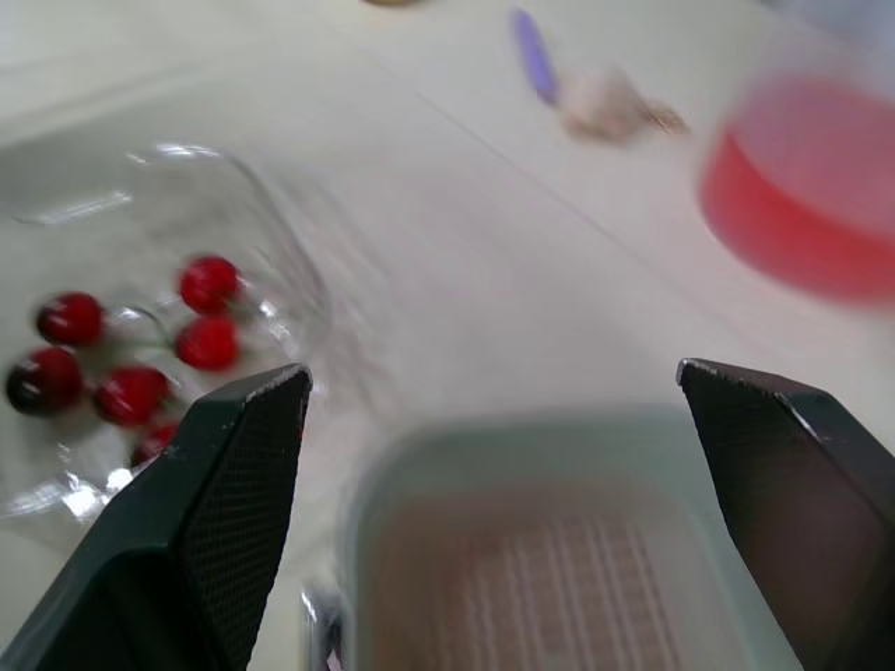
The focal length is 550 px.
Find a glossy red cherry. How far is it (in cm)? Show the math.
Location: (45, 383)
Edges: (33, 351), (53, 412)
Span in pixels = √((53 − 33)² + (412 − 351)²) = 64 px
True span ≈ 2.9 cm
Depth = focal length × true span ÷ span in pixels = 550 × 2.9 ÷ 64 = 24.9 cm
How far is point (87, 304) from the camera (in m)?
0.269
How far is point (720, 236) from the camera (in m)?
0.342
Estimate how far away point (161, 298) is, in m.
0.297
